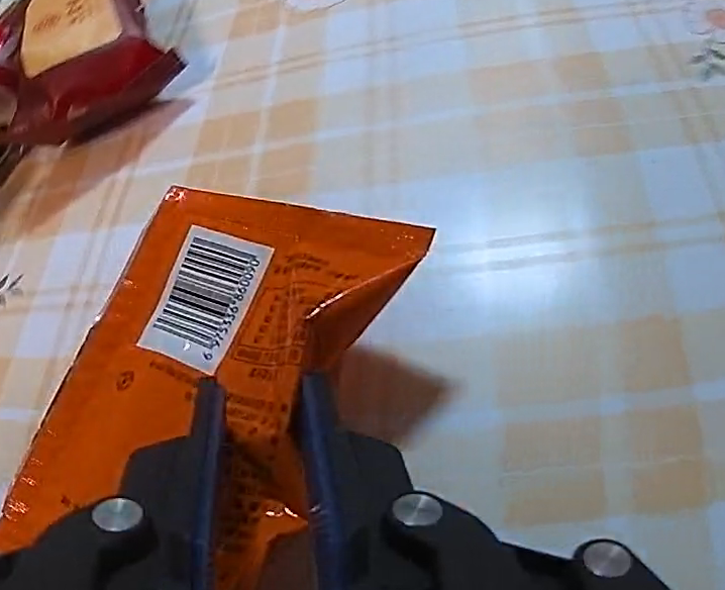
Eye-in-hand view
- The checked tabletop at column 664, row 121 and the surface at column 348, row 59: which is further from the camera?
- The surface at column 348, row 59 is further.
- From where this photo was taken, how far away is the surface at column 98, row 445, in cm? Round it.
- Roughly 13 cm.
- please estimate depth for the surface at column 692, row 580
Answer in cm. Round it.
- Roughly 11 cm.
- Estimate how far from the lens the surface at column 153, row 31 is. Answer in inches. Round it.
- Somewhere near 11 in.
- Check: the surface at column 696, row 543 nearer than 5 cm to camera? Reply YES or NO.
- NO.
